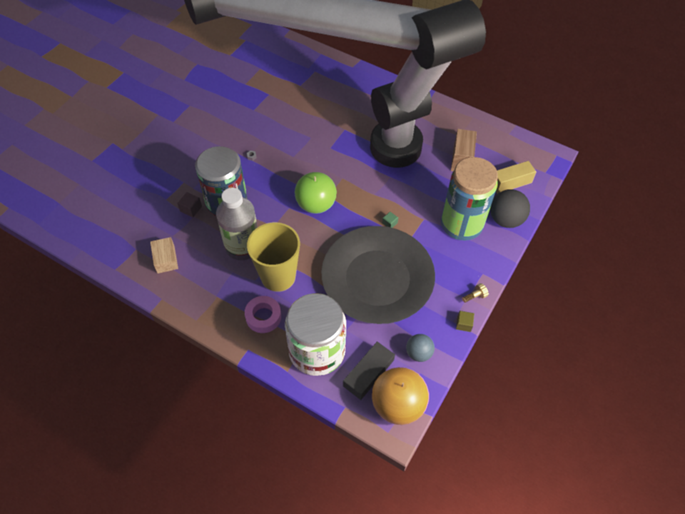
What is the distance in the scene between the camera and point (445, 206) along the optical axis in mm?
1106

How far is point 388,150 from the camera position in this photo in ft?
3.94

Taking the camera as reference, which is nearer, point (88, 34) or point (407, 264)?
point (407, 264)

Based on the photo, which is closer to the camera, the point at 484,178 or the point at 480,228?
the point at 484,178

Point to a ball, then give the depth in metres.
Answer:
(420, 348), 0.989 metres

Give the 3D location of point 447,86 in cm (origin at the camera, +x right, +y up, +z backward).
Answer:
(41.9, 68.5, -266.0)

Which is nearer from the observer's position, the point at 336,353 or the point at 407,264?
the point at 336,353

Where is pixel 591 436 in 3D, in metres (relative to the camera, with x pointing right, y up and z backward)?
(0.716, -0.517, -1.912)

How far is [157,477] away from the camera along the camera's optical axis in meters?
1.84

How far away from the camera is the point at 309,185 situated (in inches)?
44.05

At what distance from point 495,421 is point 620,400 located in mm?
384

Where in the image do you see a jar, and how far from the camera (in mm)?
(315,334), 920 mm

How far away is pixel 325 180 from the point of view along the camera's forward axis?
1127mm

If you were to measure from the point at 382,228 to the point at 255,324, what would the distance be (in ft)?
0.89

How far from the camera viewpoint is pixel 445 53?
0.89m

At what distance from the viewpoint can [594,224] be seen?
230.7 centimetres

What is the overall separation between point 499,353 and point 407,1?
1698 millimetres

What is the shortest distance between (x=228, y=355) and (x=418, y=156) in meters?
0.51

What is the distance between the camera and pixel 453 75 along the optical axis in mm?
2693
